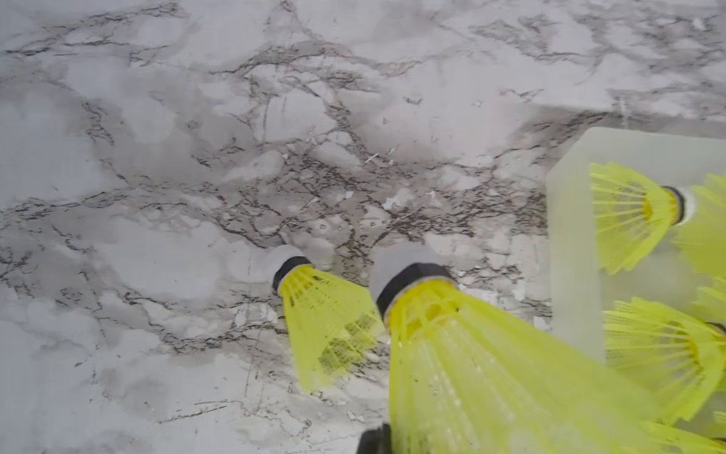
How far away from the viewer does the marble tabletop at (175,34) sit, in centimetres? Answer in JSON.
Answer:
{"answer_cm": 31.4}
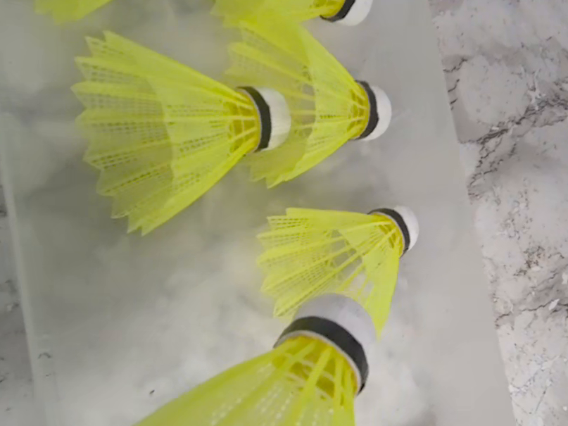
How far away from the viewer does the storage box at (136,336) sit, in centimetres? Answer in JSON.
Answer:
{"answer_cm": 19.4}
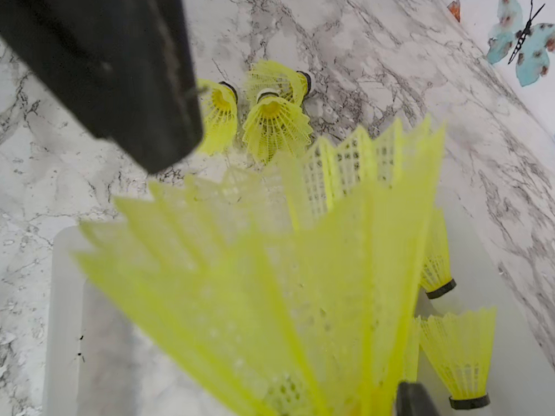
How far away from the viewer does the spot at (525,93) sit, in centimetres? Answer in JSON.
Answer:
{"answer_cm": 49.4}
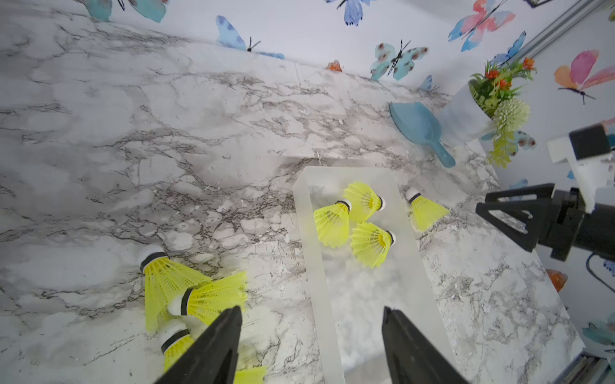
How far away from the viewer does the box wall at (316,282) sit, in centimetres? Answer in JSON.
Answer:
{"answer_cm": 28.2}
